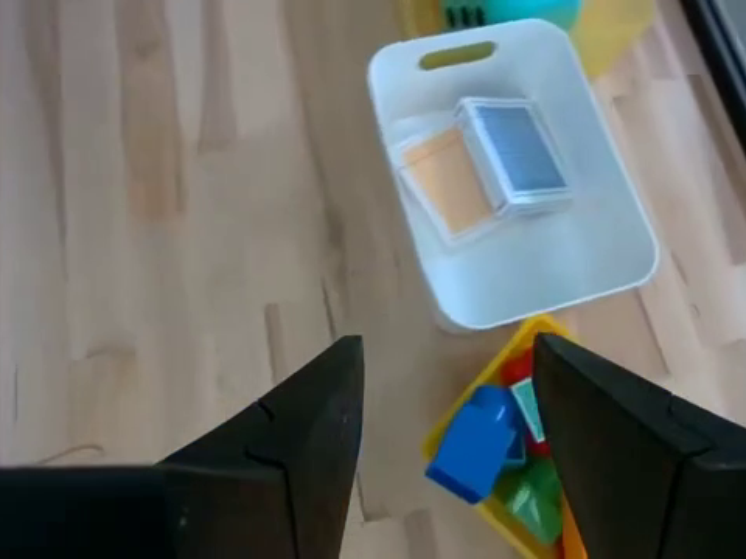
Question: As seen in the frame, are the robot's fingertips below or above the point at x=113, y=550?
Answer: above

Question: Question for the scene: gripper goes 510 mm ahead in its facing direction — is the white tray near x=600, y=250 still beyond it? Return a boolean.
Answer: false

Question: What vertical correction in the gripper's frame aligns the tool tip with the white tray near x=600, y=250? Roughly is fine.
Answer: 0.05 m down

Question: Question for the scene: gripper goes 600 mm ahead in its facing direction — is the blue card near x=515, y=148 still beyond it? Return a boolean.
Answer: false

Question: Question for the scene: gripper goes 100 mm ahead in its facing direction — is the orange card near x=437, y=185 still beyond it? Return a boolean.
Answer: true

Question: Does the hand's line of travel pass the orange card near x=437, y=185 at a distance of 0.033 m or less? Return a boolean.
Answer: true

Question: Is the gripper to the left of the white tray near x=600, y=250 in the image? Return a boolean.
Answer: true

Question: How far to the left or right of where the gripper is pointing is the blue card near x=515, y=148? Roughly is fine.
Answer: 0.06 m to the right

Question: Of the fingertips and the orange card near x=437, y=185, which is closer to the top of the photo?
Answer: the orange card near x=437, y=185

